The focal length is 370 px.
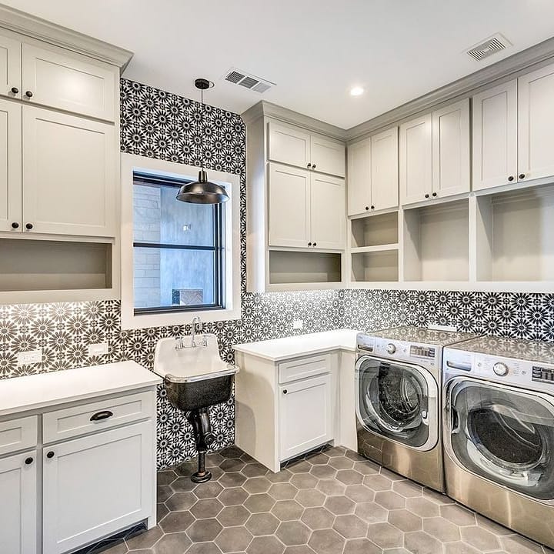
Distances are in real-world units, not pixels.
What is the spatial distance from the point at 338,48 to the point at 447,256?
1.94 m

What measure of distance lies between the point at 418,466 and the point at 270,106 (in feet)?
9.84

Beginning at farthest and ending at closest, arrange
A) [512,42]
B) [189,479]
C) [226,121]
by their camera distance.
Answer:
[226,121]
[189,479]
[512,42]

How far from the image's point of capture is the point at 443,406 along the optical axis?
2469mm

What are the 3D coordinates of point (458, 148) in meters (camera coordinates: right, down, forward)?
(1.39, -0.98, 2.83)

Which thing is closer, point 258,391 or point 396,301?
point 258,391

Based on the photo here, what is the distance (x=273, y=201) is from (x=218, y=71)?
1.05 metres

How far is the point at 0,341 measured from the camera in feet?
7.31

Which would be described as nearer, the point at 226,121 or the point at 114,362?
the point at 114,362

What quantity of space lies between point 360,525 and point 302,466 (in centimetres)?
75

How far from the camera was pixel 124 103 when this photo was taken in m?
2.68

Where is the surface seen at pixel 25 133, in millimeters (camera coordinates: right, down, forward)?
(-1398, -796, 2053)

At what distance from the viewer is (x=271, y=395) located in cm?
285

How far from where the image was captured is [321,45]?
2.31 metres

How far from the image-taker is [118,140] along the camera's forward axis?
93.0 inches

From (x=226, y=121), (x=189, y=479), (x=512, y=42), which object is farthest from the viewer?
(x=226, y=121)

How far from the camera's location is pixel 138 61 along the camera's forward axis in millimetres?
2451

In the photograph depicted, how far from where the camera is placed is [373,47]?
232 cm

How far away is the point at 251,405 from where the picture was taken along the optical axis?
10.1 feet

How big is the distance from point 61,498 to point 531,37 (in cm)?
372

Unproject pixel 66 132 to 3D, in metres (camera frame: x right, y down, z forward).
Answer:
(-1.24, -0.85, 2.18)

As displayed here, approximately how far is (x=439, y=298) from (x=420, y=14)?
217 cm

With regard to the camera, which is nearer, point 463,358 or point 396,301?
point 463,358
